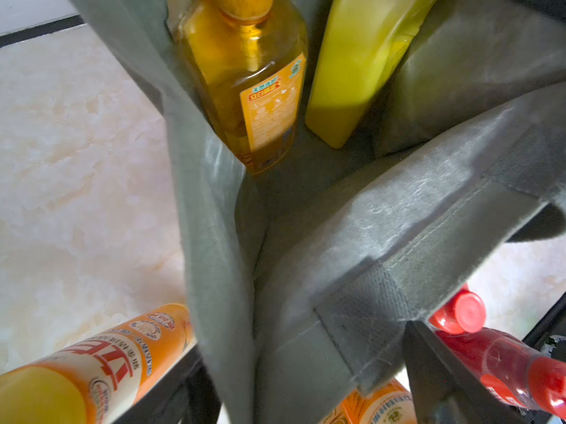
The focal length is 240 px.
Q: which way in the cam pic up or down so the jaws face the big yellow bottle at (241, 40)
Use a full sentence.
A: Pointing the TCP at the big yellow bottle at (241, 40) means moving it in the image up.
Q: Quick sanity check: is the bag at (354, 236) closer than 90 mm to the end effector tips? (yes/no)
A: yes
Q: Lateral offset, tool tip to the big yellow bottle at (241, 40), in mm? Use a full sentence.
A: The lateral shift required before the jaws line up with the big yellow bottle at (241, 40) is 48 mm to the left.
Q: Robot, how far forward along the tool axis is the big yellow bottle at (241, 40) from your fingertips, in mm? Use a full sentence.
A: Along the tool axis, the big yellow bottle at (241, 40) sits beyond the tool tip by 119 mm.
